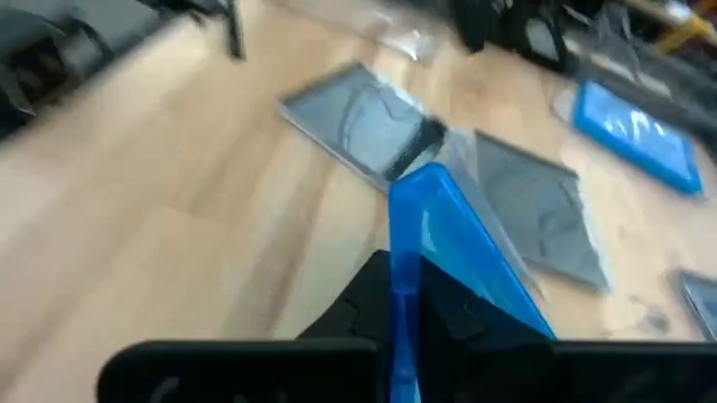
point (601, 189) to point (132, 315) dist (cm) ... 43.3
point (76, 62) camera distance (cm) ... 23.8
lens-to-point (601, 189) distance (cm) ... 38.8
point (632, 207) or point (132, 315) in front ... point (132, 315)
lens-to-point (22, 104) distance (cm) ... 20.9
